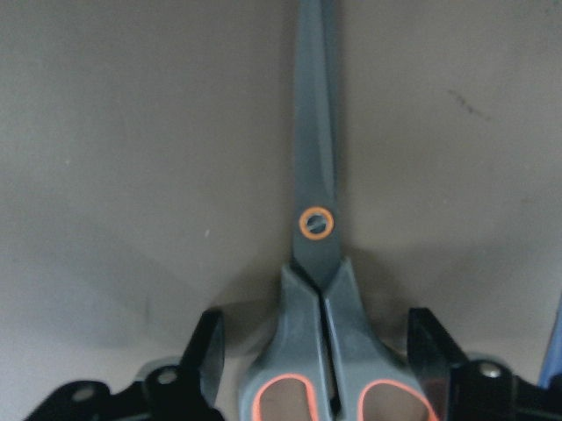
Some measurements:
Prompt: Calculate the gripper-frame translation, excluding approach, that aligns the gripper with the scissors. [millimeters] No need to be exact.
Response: right by 1, then up by 24

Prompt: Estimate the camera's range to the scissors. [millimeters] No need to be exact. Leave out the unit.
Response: 136

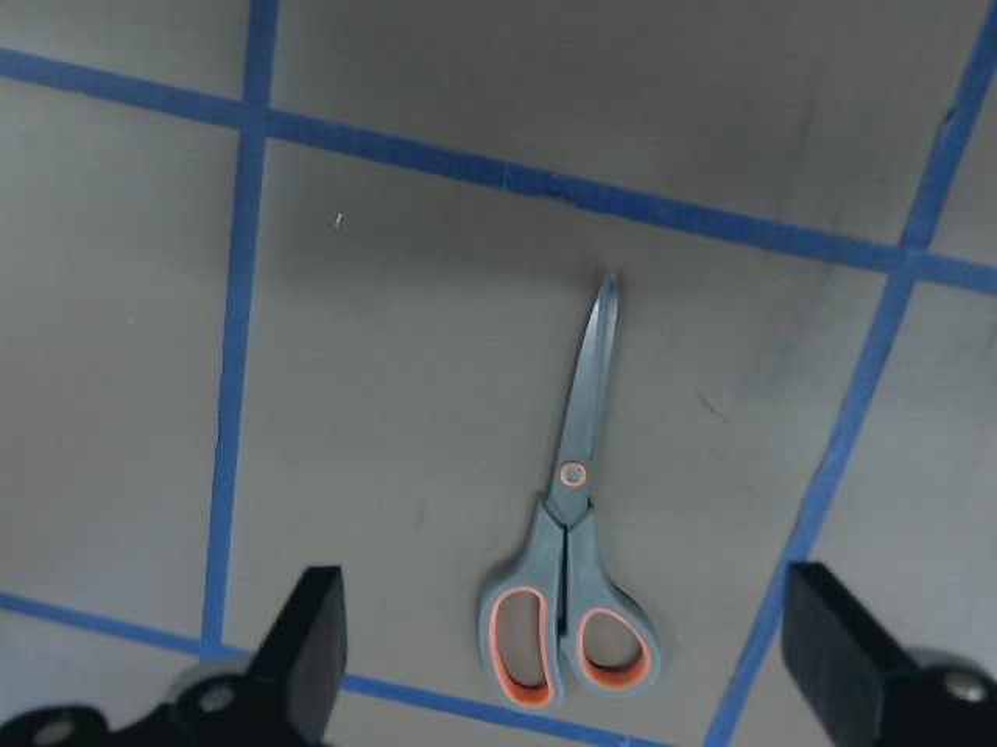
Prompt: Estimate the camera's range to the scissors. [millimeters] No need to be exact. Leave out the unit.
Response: 300

